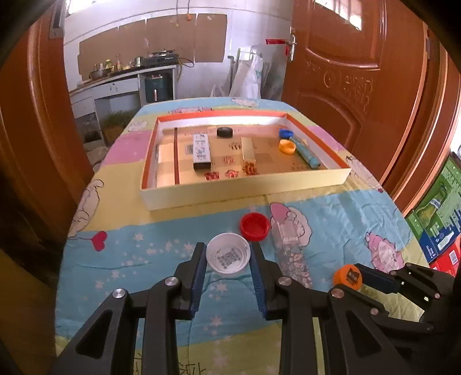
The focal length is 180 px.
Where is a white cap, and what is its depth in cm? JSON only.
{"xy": [228, 250], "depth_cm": 11.7}
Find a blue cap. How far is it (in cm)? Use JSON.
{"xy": [284, 133], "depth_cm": 31.4}
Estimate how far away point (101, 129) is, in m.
1.361
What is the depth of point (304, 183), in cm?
22.2
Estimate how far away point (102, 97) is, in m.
1.180
